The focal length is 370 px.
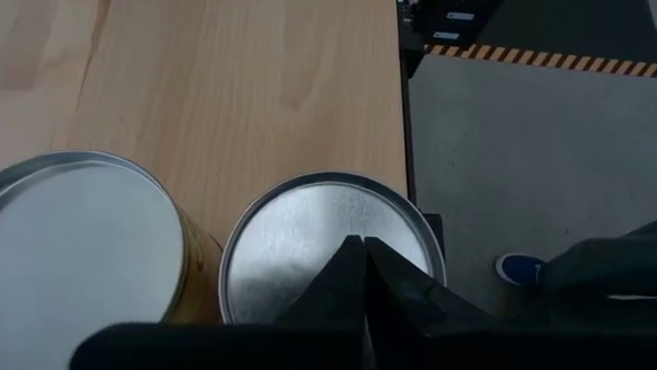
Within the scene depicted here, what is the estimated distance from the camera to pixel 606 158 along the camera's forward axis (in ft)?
4.31

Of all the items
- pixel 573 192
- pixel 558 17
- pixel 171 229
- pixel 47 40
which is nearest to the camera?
pixel 171 229

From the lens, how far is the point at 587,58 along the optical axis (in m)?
1.47

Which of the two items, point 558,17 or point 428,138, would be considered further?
point 558,17

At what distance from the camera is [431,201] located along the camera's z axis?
1.19 metres

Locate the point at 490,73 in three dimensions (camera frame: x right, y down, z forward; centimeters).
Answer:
(62.4, -42.6, 139.5)

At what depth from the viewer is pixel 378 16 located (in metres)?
0.27

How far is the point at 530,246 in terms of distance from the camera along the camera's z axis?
117.6cm

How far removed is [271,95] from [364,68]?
0.07 metres

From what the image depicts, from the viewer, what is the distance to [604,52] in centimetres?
148.3

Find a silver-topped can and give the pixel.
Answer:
[330,249]

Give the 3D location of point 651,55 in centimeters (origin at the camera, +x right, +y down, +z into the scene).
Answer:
(133.9, -53.3, 148.5)

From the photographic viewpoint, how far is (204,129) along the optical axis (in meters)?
0.23

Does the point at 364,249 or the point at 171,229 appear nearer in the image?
the point at 364,249

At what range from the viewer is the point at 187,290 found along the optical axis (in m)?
0.12

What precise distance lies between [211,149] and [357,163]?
91mm

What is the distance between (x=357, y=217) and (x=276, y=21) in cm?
19.4

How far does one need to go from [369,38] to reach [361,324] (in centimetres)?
24.3
